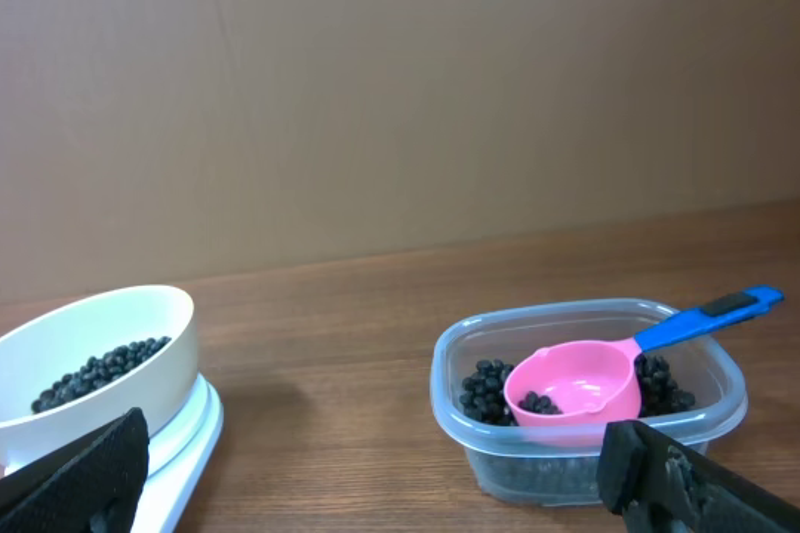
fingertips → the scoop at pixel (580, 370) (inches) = 9.0
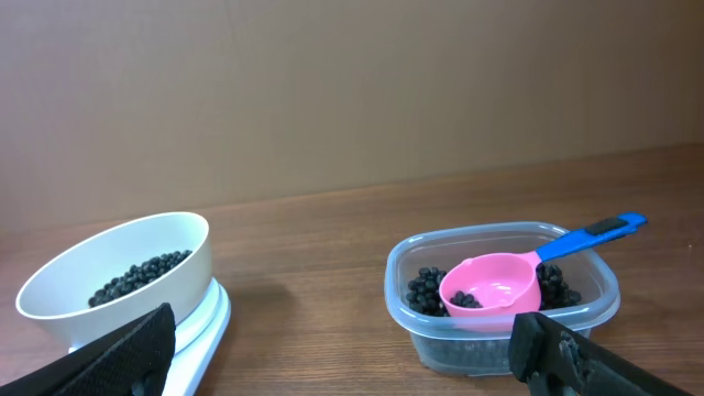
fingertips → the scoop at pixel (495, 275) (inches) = 9.0
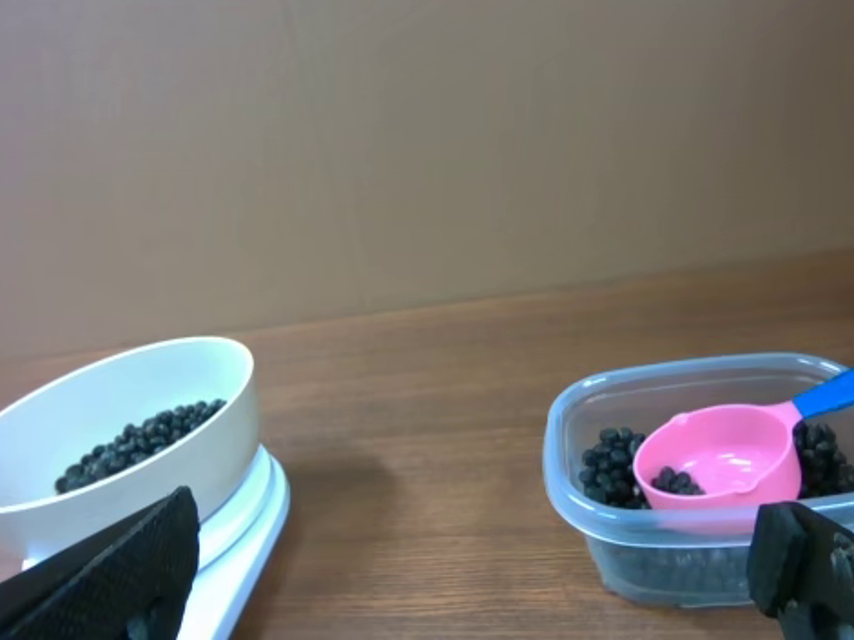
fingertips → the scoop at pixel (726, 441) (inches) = 9.0
